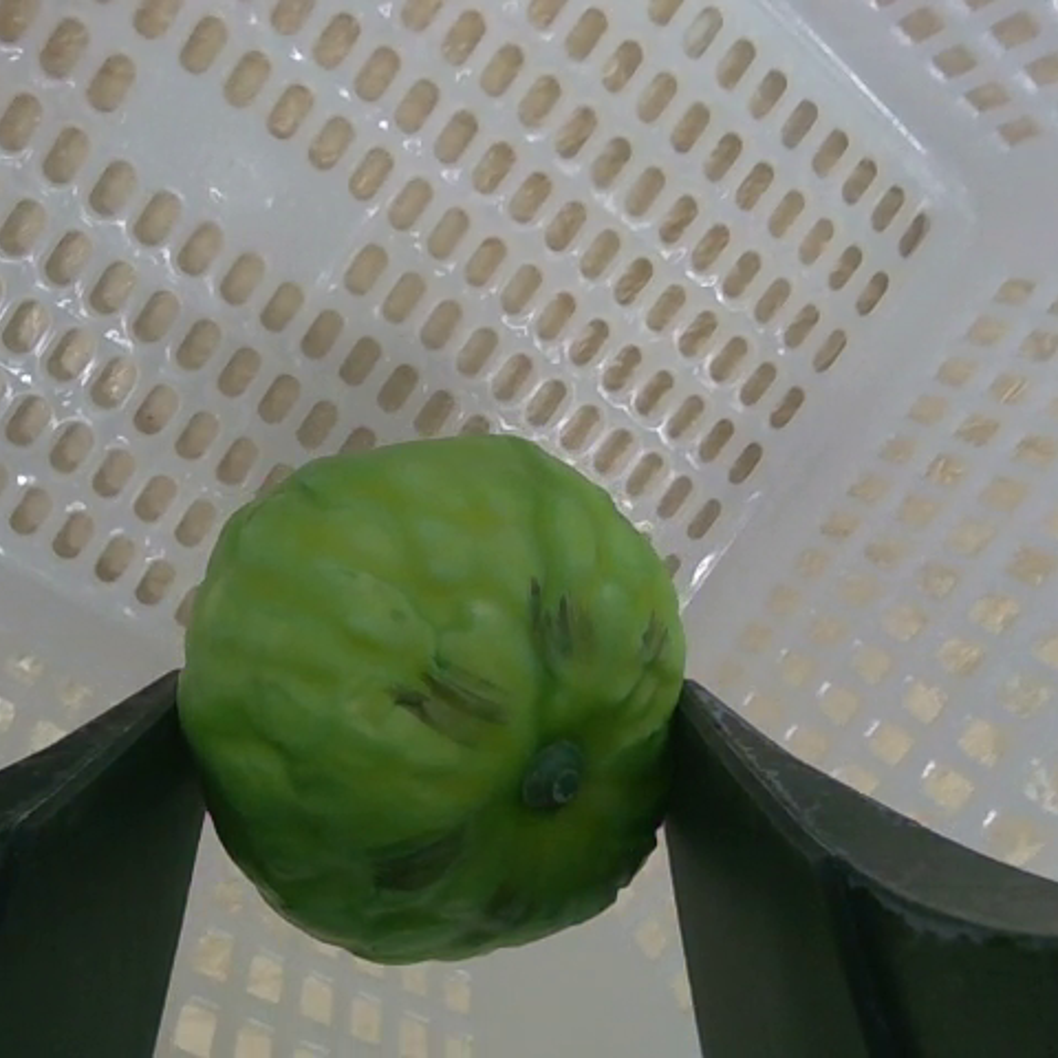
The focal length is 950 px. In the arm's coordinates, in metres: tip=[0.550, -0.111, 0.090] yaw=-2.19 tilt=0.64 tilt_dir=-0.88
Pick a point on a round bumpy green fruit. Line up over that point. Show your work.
Round bumpy green fruit: at (430, 691)
Going straight down, the gripper lands at: (435, 692)
Offset right in the image ≈ -0.007 m
Offset up in the image ≈ 0.016 m
Image right, in the arm's axes = (cos(yaw), sin(yaw)) = (cos(-2.19), sin(-2.19)) = (-0.580, -0.814)
Image up, in the arm's axes = (-sin(yaw), cos(yaw)) = (0.814, -0.580)
Move = offset right * image right + offset up * image up = -0.007 * (-0.580, -0.814) + 0.016 * (0.814, -0.580) = (0.017, -0.004) m
Goal = tip + move = (0.550, -0.111) + (0.017, -0.004) = (0.567, -0.115) m
Length of the move = sqrt(0.017^2 + (-0.004)^2) = 0.017 m
Lined up already (within 0.02 m)? 0.017 < 0.02, so yes
